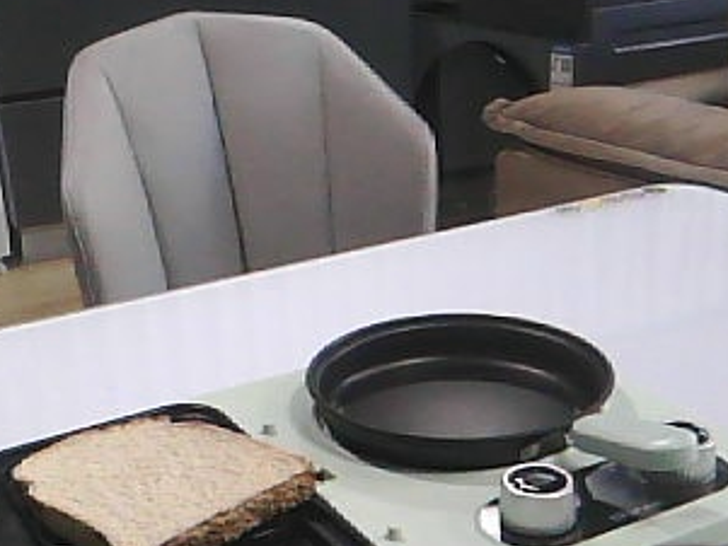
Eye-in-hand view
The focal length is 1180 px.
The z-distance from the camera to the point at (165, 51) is 1.492 m.
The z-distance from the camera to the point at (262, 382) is 0.682 m.
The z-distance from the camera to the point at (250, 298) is 0.984 m.
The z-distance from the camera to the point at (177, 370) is 0.849 m.
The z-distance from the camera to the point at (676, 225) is 1.118 m.
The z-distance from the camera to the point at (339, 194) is 1.529 m.
